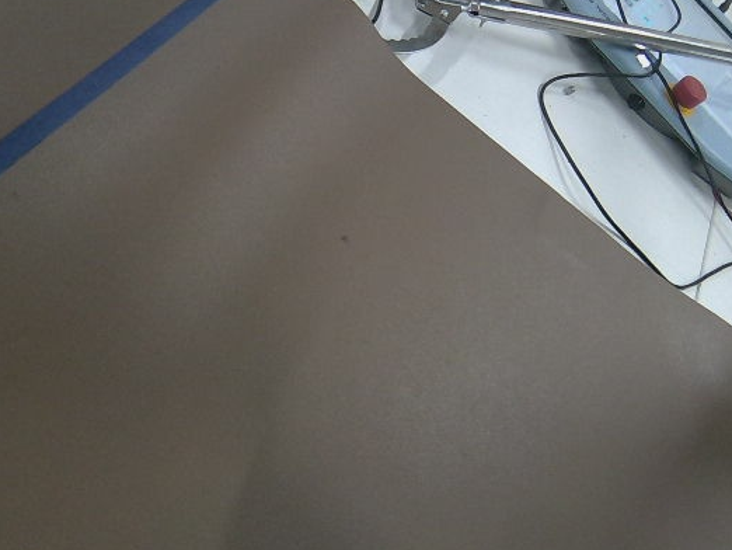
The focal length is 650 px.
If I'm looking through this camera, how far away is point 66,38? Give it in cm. 26.7 cm
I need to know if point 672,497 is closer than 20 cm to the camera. no
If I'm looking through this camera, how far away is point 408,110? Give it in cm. 34.1 cm
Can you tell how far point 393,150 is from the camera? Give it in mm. 324 mm
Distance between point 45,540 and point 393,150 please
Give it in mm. 221 mm
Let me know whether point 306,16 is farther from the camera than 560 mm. no
